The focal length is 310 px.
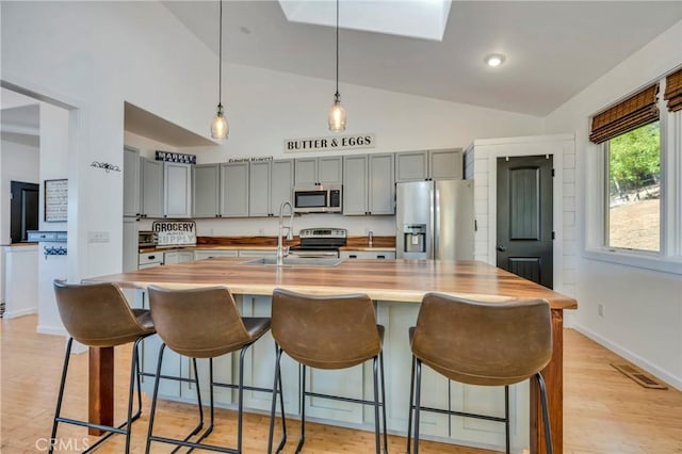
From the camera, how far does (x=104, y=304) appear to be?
138cm

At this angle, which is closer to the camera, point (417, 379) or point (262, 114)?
point (417, 379)

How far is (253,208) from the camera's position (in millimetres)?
4559

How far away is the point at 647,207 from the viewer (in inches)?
100

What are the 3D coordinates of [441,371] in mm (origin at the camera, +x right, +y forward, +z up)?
(367, 1122, -526)

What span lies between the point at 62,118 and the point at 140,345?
2821 millimetres

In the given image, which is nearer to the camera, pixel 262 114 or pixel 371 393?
pixel 371 393

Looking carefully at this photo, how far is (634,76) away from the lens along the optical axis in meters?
2.49

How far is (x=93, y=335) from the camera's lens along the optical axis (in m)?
1.43

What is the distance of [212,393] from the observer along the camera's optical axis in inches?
67.6

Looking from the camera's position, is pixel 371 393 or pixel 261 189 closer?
pixel 371 393

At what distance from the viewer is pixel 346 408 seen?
5.53ft

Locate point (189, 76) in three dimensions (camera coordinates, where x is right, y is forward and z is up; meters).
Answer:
(-2.08, 4.23, 2.07)

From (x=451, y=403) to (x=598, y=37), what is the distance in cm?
282

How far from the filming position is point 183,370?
191 centimetres

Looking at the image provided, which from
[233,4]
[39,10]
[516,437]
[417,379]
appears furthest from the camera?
[233,4]

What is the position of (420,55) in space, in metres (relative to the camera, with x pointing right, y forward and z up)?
(0.81, 3.15, 1.75)

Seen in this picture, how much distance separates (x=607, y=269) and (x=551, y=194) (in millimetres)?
935

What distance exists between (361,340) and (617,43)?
9.90ft

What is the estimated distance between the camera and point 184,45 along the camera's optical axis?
13.5 ft

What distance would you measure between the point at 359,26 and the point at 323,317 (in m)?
2.83

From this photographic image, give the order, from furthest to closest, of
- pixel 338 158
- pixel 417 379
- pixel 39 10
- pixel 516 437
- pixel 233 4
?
pixel 338 158 → pixel 233 4 → pixel 39 10 → pixel 516 437 → pixel 417 379

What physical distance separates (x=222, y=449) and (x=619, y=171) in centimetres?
380
